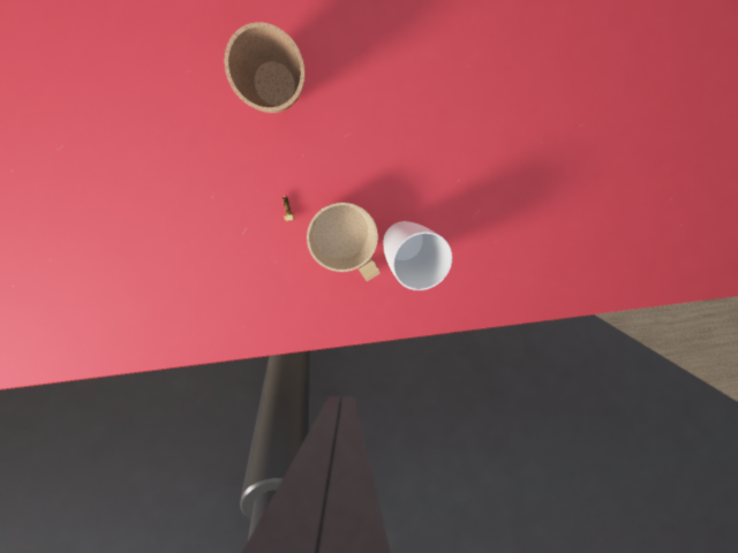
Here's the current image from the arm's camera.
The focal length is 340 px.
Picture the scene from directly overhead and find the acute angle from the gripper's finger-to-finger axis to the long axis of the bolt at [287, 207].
81 degrees.
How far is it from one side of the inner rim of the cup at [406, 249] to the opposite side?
5 cm.
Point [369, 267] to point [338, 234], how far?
5 cm.
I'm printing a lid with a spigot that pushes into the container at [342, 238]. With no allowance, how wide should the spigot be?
6 cm.
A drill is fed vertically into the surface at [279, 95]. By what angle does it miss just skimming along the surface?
90 degrees.
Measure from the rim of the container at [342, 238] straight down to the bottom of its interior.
2 cm.
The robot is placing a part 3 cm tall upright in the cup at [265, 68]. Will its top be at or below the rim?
Yes.
